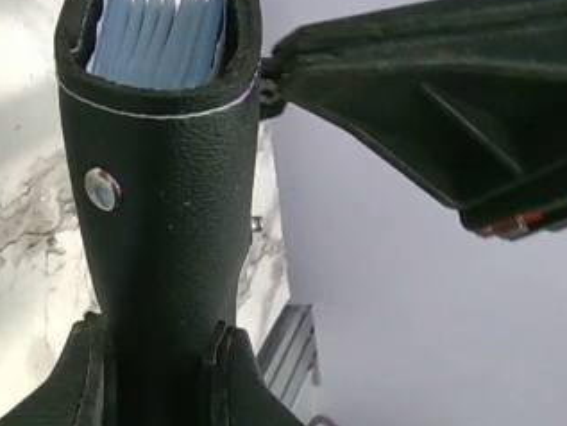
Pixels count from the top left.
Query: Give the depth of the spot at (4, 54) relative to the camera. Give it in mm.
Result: About 261 mm
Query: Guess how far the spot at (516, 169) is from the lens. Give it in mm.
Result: About 214 mm
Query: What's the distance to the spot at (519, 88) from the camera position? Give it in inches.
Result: About 7.8 in
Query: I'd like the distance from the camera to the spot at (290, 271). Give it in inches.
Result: About 27.4 in
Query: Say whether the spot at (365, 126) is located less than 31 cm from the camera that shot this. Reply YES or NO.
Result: YES
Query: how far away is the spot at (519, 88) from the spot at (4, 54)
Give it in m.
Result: About 0.183 m
